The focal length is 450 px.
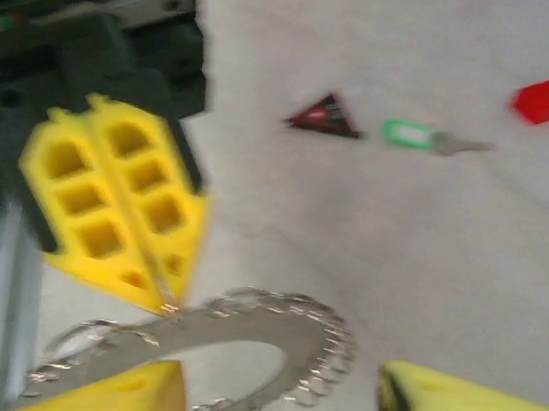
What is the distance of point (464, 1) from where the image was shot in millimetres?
540

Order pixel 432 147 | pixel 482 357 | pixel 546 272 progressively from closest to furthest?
pixel 482 357
pixel 546 272
pixel 432 147

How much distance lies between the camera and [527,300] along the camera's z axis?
0.299m

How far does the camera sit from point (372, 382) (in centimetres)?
26.6

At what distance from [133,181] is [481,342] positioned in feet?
0.808

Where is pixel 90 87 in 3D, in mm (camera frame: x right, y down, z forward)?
(-52, -33, 128)

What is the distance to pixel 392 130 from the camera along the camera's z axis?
15.26 inches

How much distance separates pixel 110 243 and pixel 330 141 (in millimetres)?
286

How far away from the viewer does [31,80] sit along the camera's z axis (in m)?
0.129

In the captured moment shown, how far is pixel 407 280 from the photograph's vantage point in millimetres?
309

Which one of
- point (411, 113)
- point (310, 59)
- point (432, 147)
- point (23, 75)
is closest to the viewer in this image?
point (23, 75)

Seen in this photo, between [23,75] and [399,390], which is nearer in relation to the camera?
[399,390]

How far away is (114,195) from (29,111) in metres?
0.033

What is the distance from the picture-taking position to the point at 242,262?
31.8 centimetres

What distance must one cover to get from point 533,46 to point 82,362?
52.9 centimetres

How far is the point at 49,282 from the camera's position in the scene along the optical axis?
1.012ft

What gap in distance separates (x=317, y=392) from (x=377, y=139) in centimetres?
22.2

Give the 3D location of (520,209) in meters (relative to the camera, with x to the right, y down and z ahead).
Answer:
(0.190, 0.003, 0.346)

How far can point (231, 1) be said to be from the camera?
1.777ft

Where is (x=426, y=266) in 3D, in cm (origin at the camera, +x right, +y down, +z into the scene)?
(10.7, 4.3, 31.5)

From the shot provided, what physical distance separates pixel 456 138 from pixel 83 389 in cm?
38.2

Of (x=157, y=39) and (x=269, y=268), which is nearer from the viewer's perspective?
(x=157, y=39)
